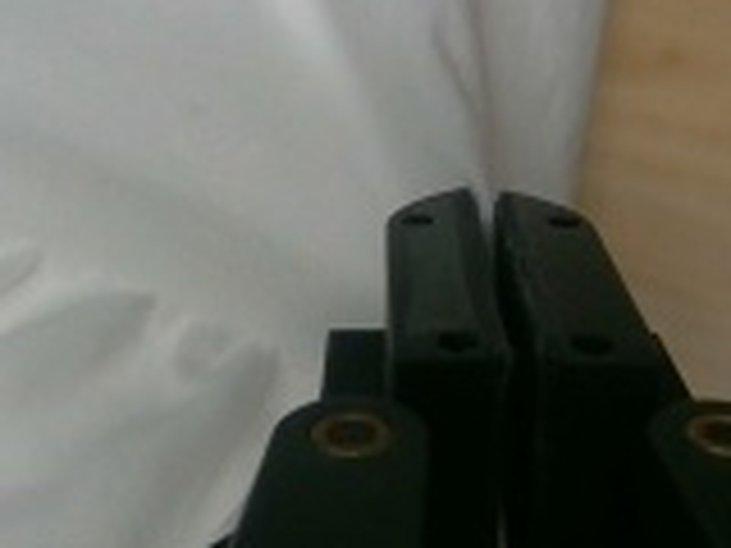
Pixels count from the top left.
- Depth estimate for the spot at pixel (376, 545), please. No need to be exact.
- Approximately 6 centimeters.
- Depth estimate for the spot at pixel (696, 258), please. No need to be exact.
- Approximately 15 centimeters.
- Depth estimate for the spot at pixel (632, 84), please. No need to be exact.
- Approximately 16 centimeters.
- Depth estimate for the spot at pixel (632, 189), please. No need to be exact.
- Approximately 15 centimeters.
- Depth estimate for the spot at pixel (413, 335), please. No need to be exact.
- Approximately 8 centimeters.
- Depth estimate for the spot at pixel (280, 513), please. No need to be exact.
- Approximately 6 centimeters.
